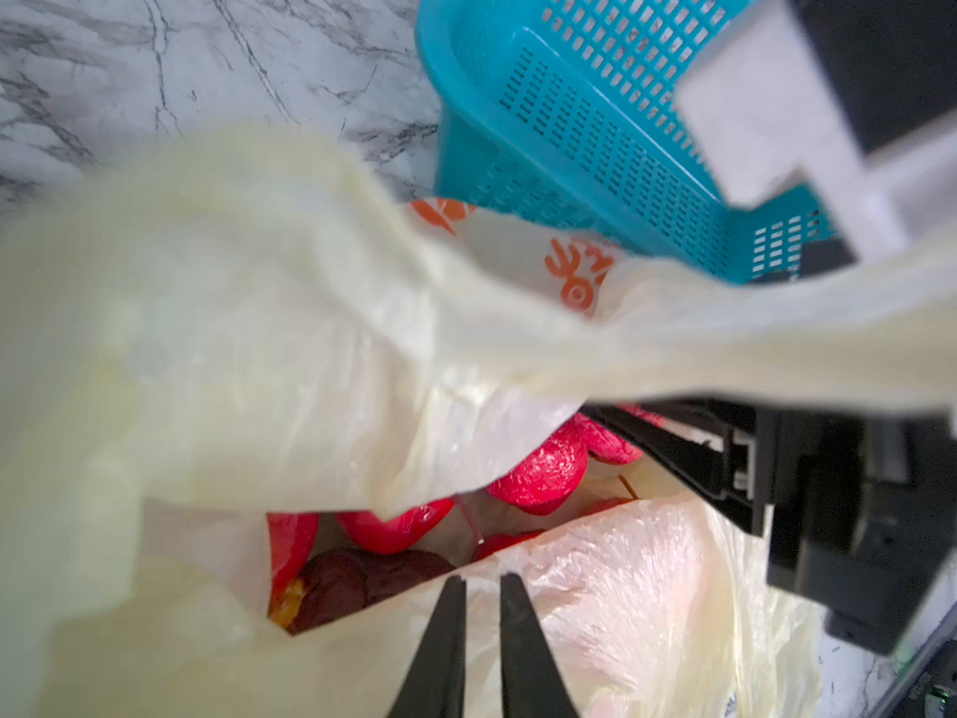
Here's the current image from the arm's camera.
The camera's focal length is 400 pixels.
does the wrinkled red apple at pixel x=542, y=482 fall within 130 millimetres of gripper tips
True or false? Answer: True.
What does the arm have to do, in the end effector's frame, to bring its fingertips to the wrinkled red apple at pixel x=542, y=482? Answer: Right by 30 millimetres, down by 43 millimetres, forward by 83 millimetres.
